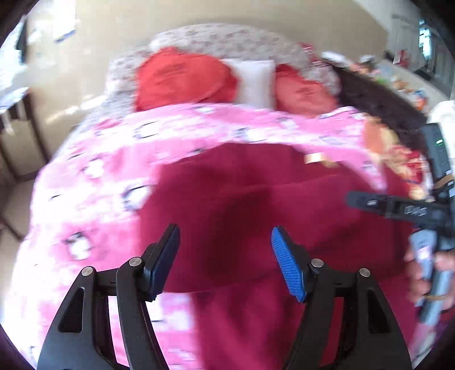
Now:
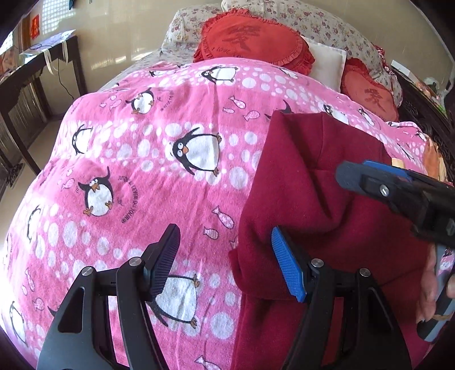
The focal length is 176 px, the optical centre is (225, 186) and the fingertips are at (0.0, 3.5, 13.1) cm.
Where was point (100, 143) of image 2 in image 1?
[70, 207]
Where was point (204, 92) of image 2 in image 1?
[137, 151]
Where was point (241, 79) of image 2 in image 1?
[162, 131]
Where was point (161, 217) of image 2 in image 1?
[126, 251]
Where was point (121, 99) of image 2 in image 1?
[78, 168]
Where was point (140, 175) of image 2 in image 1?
[105, 225]
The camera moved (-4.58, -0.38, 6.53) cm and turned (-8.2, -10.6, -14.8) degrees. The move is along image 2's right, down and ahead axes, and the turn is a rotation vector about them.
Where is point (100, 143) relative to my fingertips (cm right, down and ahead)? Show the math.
Same point in image 1: (70, 207)
Lens distortion: too large to triangulate
Depth by eye ≈ 17.6 cm
Right of the camera ≈ -15.8 cm
Down from the camera ≈ -5.3 cm
Offset = (right, down, depth) - fingertips = (-15.8, -5.3, 17.6) - (0.0, 3.5, 13.1) = (-15.8, -8.8, 4.5) cm
Is that point where the fingertips would close? no
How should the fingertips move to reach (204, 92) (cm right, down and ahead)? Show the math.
Same point in image 1: (137, 151)
Lens distortion: too large to triangulate
Depth by eye ≈ 19.9 cm
Right of the camera ≈ -2.6 cm
Down from the camera ≈ -11.9 cm
Offset = (right, down, depth) - fingertips = (-2.6, -11.9, 19.9) - (0.0, 3.5, 13.1) = (-2.6, -15.4, 6.8) cm
Is that point where the fingertips would close? no
